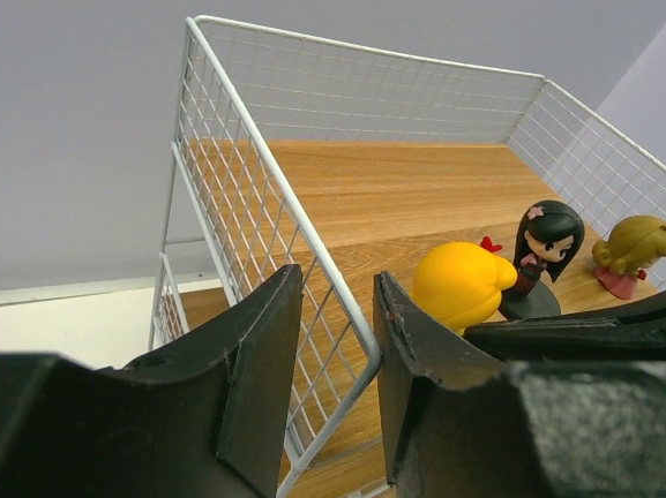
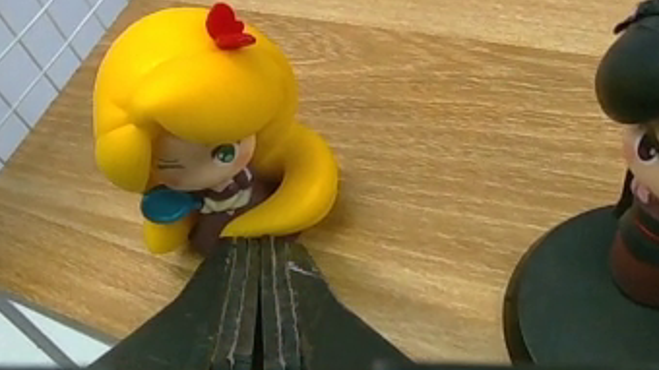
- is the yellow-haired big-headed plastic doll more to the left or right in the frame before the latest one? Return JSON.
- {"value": "right"}
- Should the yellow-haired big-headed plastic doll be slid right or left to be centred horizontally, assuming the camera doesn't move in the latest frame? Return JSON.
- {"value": "right"}
